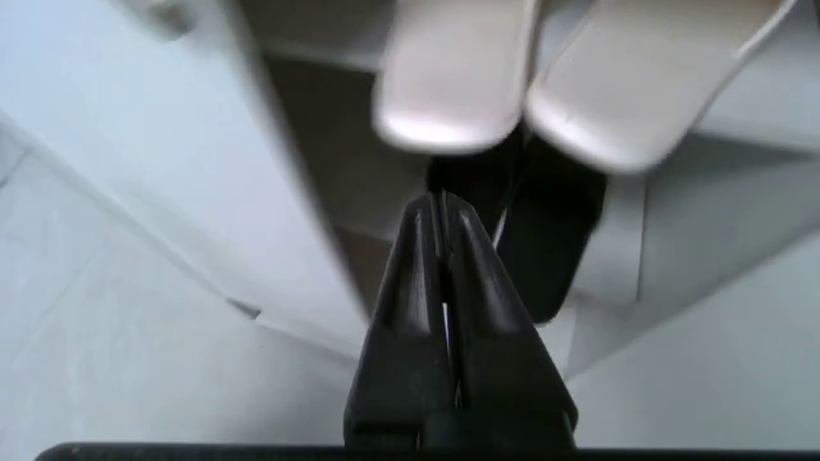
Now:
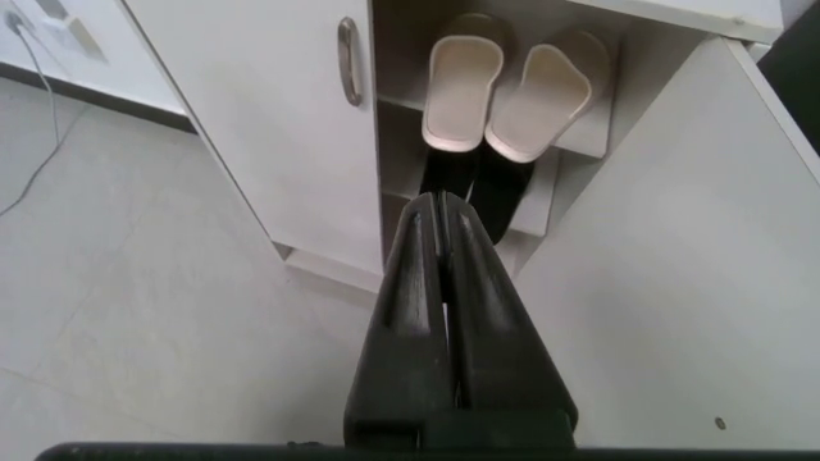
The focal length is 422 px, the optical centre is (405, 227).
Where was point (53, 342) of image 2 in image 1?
out of view
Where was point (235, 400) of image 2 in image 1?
out of view
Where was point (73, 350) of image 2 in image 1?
out of view
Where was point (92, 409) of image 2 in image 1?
out of view
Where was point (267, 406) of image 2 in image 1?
out of view
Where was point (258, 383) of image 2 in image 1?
out of view
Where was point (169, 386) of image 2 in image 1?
out of view
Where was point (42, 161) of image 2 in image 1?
out of view
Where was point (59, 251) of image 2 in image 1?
out of view
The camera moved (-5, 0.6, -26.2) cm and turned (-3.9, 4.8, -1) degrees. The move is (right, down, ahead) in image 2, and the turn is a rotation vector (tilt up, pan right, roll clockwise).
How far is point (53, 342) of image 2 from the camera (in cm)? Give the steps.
In image 1: out of view, so can't triangulate
Depth ≈ 96.1 cm
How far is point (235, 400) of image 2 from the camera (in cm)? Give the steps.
In image 1: out of view, so can't triangulate
Depth ≈ 89.7 cm
